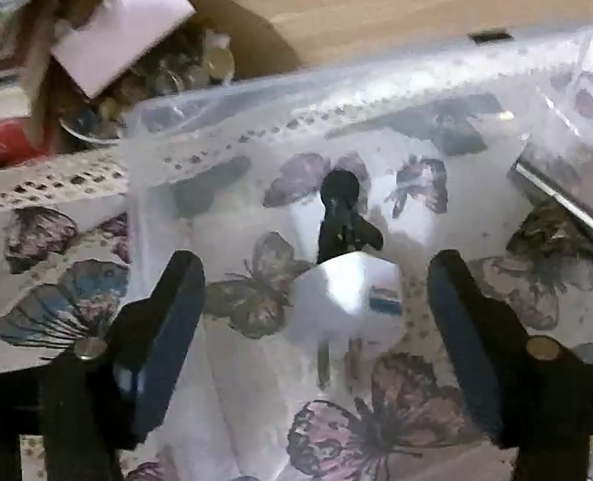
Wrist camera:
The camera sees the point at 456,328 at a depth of 0.096 m.
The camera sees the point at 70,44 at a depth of 0.188 m.
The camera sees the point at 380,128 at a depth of 0.261 m.
